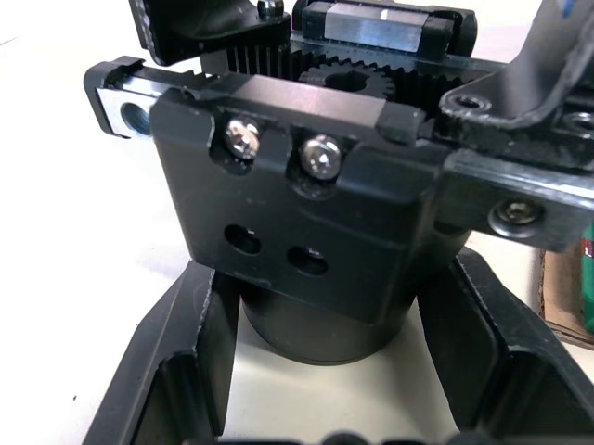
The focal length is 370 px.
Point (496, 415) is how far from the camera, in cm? About 6.1 cm.
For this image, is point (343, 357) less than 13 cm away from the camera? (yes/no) Yes.
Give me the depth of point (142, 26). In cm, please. About 5.7 cm.
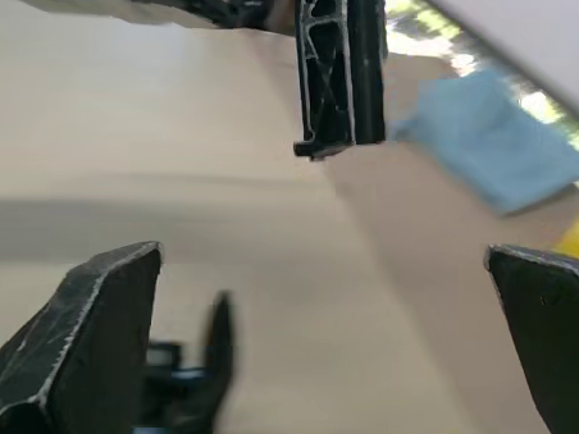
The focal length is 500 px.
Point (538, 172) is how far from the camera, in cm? About 55.1 cm.
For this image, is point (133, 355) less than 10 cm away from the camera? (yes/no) Yes.
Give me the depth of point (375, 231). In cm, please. About 44.0 cm.
